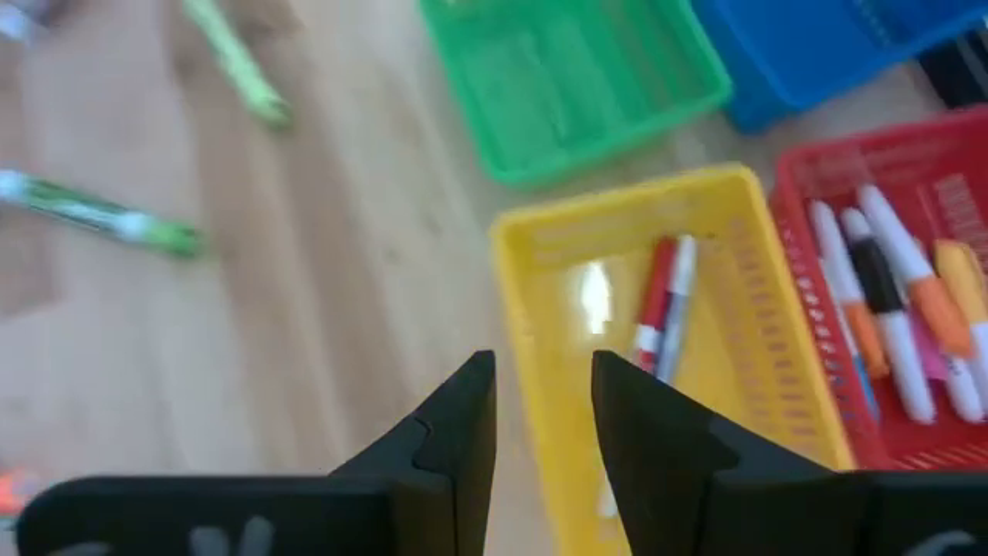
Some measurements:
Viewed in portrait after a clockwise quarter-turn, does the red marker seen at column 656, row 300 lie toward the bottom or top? Bottom.
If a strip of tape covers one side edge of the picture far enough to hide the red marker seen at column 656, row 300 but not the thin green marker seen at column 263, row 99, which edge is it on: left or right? Right.
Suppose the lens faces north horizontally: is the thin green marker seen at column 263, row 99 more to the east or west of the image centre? West.
